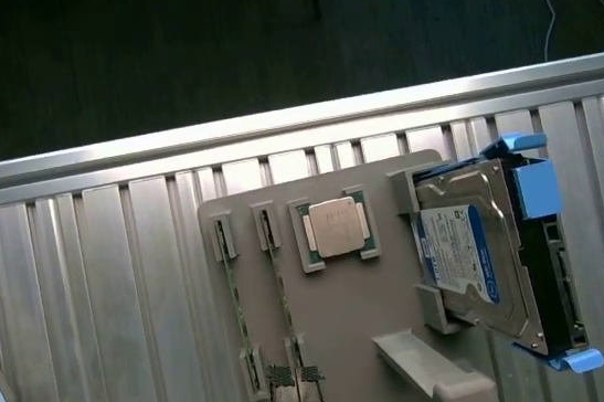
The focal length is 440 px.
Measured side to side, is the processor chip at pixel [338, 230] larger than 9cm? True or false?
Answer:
False
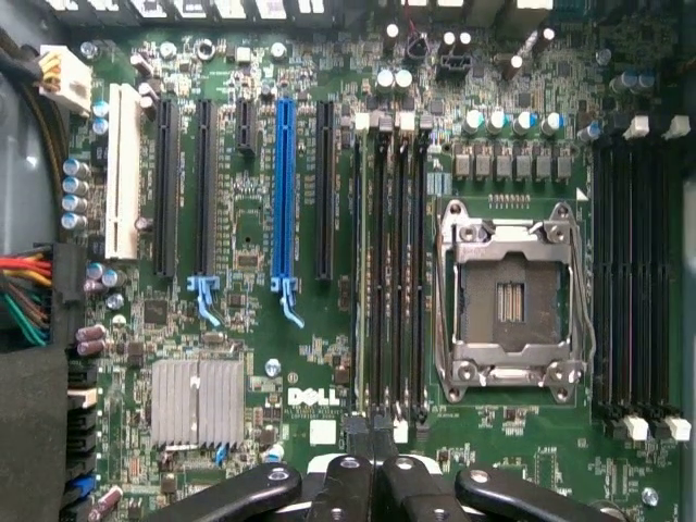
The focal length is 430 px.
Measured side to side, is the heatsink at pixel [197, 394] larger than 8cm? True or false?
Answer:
False
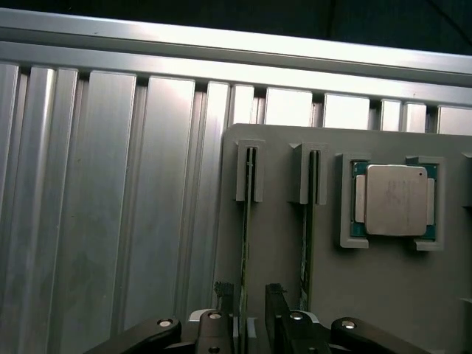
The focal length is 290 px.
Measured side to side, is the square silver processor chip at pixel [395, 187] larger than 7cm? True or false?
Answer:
False
